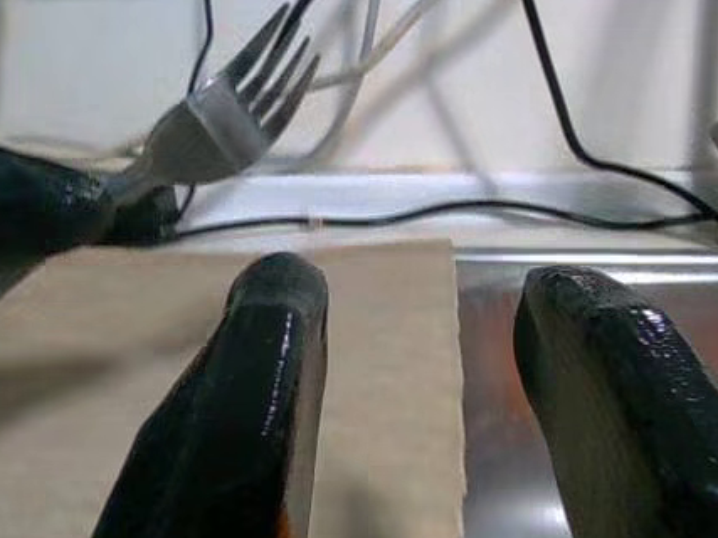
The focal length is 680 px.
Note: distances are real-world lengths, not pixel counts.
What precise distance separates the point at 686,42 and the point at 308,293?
0.46 metres

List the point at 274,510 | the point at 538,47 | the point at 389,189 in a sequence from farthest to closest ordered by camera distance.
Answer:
1. the point at 389,189
2. the point at 538,47
3. the point at 274,510

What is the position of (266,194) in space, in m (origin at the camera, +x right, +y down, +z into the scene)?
(-0.071, -0.058, 0.512)

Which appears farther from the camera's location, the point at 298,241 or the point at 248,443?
the point at 298,241

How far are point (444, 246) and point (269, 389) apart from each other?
1.135ft

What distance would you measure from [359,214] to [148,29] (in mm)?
207

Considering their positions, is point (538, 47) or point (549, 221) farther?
point (549, 221)

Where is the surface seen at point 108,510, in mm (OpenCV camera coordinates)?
(-23, 22, 62)

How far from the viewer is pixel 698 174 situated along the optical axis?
476mm

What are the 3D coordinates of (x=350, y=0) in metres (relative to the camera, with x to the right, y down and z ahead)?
(-0.006, -0.190, 0.461)

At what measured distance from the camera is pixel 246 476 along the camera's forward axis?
60mm

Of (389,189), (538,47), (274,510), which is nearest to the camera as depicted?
(274,510)

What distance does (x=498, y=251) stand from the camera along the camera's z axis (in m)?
0.43

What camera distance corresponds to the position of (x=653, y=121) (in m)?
0.47

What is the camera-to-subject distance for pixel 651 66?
1.497ft

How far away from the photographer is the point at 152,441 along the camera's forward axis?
0.07 m

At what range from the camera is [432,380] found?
275 millimetres

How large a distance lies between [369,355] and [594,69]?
0.29m

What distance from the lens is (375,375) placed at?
0.28 metres

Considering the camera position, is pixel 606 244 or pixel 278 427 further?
pixel 606 244

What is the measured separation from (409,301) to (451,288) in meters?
0.03

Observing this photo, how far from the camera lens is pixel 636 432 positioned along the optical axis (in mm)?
64
